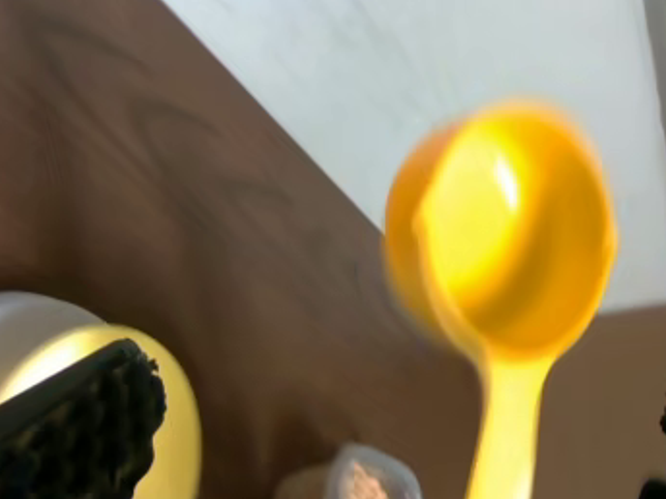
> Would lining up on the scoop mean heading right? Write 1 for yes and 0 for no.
1
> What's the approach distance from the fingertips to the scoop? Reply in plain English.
0.077 m or so.
